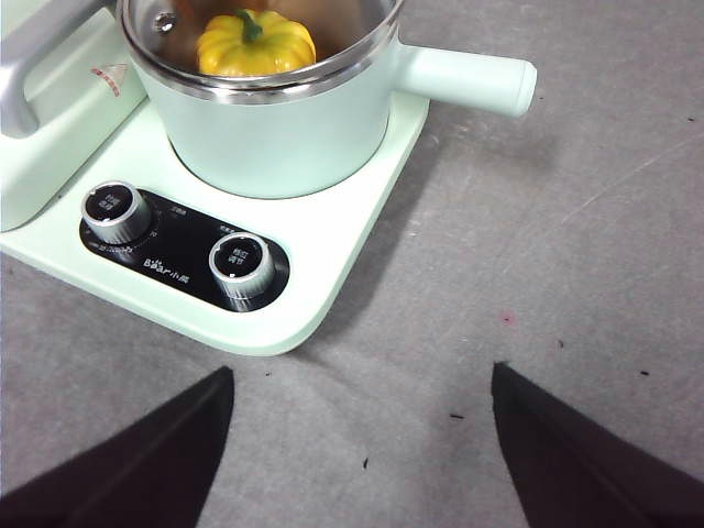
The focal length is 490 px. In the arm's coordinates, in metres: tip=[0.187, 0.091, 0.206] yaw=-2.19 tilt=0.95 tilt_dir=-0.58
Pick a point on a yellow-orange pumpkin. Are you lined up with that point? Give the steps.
Yellow-orange pumpkin: pixel (256, 43)
Spot straight below the gripper: (377, 499)
Error right in the picture ≈ -0.072 m
Error up in the picture ≈ 0.244 m
Picture right, in the arm's axes = (cos(yaw), sin(yaw)) = (cos(-2.19), sin(-2.19)) = (-0.580, -0.814)
Picture up, in the arm's axes = (-sin(yaw), cos(yaw)) = (0.814, -0.580)
Move = error right × picture right + error up × picture up = -0.072 × (-0.580, -0.814) + 0.244 × (0.814, -0.580) = (0.240, -0.083) m
Target = tip + move = (0.187, 0.091) + (0.240, -0.083) = (0.427, 0.008) m
Length of the move = √(0.240² + (-0.083)²) = 0.254 m
Lined up (within 0.02 m)? 0.254 ≥ 0.02, so no
